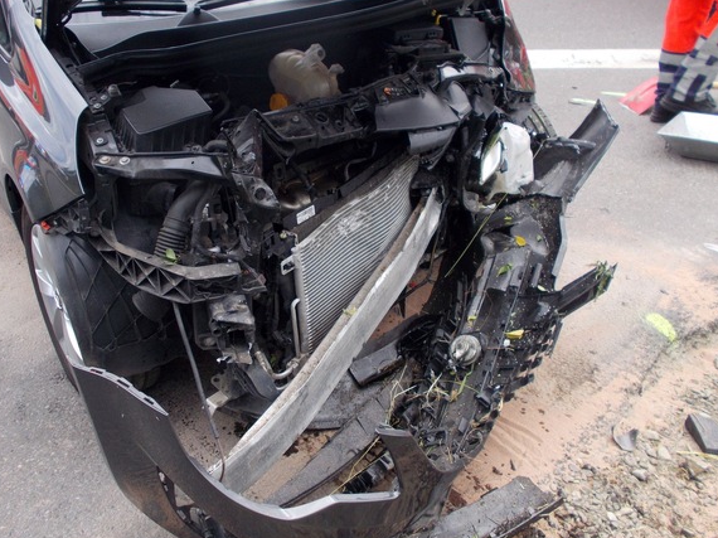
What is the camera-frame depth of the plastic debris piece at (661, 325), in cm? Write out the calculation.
Edges: (646, 314), (676, 339)
Real span across the line of sight ~ 16.1 cm
Span in the image = sqrt((676 - 646)**2 + (339 - 314)**2) = 39 px
Focal length ~ 690 px
Distance from the camera = focal length * real span / span in the image = 690 * 16.1 / 39 = 284.8 cm
